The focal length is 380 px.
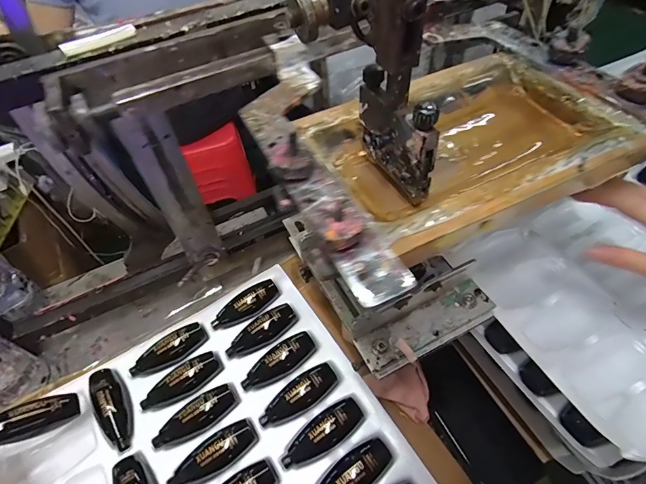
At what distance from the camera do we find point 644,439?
0.31 m

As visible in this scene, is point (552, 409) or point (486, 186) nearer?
point (486, 186)

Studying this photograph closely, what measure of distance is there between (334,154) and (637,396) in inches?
13.56

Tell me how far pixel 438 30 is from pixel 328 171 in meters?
0.24

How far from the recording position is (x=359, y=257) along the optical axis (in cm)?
22.9

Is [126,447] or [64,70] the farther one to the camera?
[126,447]

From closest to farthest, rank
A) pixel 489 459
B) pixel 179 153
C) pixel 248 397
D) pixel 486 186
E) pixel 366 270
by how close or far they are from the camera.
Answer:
pixel 366 270 < pixel 486 186 < pixel 179 153 < pixel 248 397 < pixel 489 459

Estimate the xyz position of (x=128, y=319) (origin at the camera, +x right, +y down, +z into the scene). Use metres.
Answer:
(-0.299, 0.119, 0.585)

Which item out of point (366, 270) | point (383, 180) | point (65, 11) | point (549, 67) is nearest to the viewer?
point (366, 270)

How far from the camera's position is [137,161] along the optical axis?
409 mm

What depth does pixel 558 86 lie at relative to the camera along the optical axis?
0.34m

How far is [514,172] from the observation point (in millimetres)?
282

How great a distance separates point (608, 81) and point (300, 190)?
27.5cm

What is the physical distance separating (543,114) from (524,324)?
0.655 ft

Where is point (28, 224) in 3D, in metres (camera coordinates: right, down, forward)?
(-0.924, -0.056, 1.187)

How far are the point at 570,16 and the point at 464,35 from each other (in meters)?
0.35

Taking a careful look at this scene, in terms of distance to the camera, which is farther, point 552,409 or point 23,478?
point 23,478

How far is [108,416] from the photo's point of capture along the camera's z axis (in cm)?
45.8

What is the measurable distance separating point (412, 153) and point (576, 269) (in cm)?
29.9

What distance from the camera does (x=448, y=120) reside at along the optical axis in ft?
1.13

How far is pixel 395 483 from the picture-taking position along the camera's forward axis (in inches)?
16.14

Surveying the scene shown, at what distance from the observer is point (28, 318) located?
1.758ft

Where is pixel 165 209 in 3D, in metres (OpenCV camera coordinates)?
(-0.197, -0.040, 0.477)
